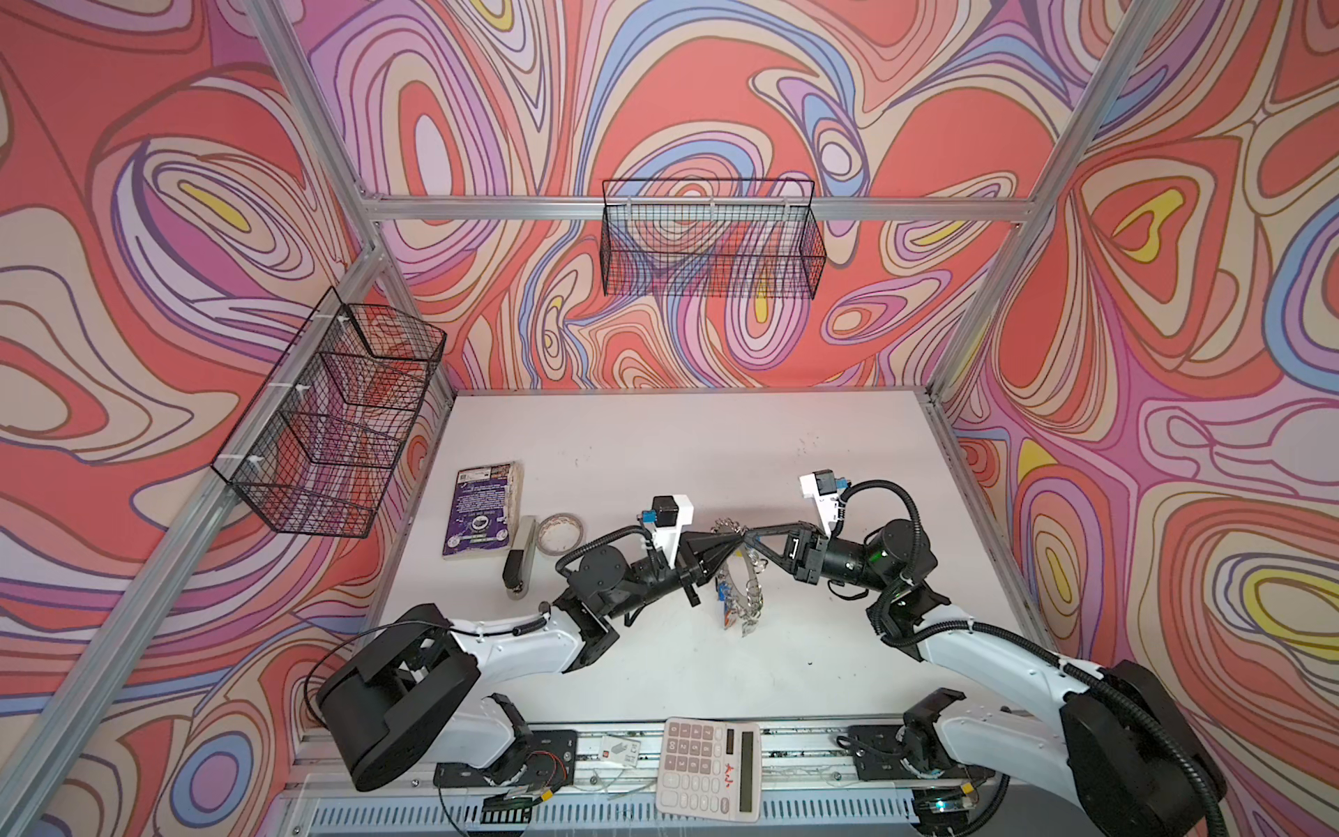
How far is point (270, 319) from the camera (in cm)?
72.1
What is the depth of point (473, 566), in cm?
93.5
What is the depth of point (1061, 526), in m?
0.886
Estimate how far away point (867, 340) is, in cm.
118.8
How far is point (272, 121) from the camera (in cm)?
73.9
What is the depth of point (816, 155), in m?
0.898
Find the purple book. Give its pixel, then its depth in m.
(482, 519), 0.975 m
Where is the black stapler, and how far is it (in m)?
(516, 572), 0.865 m
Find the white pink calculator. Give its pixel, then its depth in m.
(708, 768), 0.720 m
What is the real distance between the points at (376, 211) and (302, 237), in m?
0.156
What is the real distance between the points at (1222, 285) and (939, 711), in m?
0.629
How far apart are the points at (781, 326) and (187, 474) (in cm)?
103.2
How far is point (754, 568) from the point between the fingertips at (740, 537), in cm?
4.6
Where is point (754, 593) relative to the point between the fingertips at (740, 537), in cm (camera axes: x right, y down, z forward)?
1.9, 7.6, -0.8
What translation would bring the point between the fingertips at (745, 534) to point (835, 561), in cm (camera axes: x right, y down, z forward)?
11.3, 2.8, -4.0
